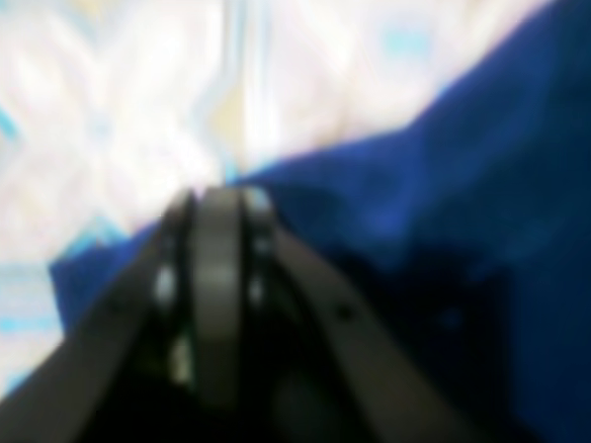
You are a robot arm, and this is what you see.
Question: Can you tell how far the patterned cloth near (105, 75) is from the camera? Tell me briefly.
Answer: Close to 13.4 cm.

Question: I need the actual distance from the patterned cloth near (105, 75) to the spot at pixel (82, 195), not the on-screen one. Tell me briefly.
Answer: Straight line: 3.0 cm.

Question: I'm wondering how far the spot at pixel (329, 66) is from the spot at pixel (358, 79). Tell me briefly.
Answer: Approximately 0.7 cm.

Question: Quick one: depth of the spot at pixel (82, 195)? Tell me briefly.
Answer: Depth: 13.4 cm.

